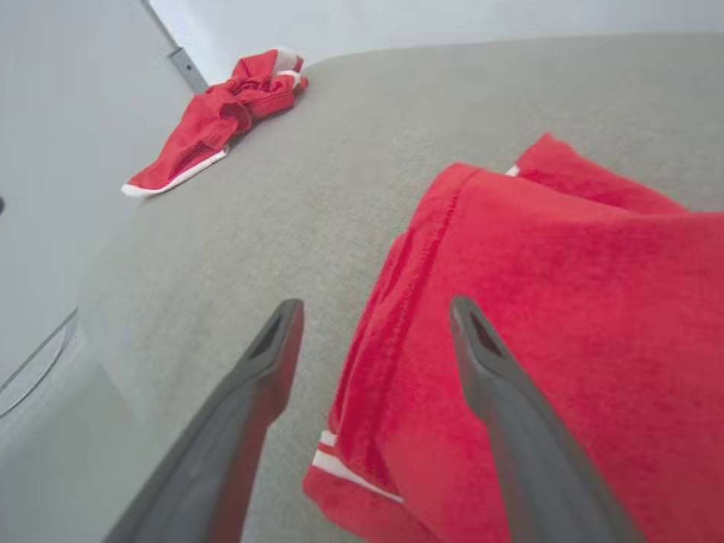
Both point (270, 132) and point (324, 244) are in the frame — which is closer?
point (324, 244)

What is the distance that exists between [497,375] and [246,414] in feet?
0.178

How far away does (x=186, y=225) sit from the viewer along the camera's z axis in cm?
38.5

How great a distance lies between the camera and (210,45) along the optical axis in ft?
3.320

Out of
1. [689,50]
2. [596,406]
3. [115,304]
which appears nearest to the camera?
[596,406]

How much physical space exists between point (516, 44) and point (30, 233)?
3.379 feet

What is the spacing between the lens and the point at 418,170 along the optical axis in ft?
0.866

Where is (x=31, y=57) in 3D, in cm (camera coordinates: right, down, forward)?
(-68.0, -44.0, 80.6)

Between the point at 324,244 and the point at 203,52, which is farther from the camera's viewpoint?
the point at 203,52

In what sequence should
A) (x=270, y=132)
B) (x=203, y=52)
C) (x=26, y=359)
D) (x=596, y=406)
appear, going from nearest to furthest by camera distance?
(x=596, y=406) < (x=270, y=132) < (x=26, y=359) < (x=203, y=52)

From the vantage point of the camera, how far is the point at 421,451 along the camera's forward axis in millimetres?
132

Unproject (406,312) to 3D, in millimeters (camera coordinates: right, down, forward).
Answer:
(20, 18, 164)

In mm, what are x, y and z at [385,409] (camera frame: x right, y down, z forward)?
(10, 58, 152)

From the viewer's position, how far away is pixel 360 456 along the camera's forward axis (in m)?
0.148

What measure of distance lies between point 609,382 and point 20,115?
3.663 feet

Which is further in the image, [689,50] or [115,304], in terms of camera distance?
[115,304]

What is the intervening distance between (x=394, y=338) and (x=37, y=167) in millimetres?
1028

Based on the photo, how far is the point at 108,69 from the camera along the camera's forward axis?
0.905 meters

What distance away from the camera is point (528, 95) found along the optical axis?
269 mm

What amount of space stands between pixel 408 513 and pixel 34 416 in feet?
3.928

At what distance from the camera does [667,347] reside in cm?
10.7

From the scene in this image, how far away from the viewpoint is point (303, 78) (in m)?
0.490

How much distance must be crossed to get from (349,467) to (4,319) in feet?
3.500
